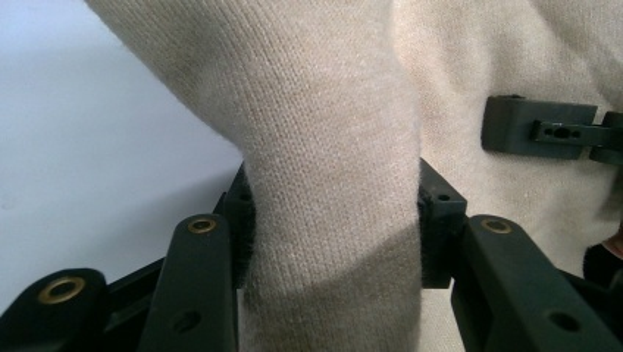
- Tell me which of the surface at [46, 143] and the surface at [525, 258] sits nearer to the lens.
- the surface at [525, 258]
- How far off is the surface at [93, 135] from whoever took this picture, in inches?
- 8 inches
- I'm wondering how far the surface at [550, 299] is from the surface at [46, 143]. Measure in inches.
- 9 inches
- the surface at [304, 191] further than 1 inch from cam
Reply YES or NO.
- YES
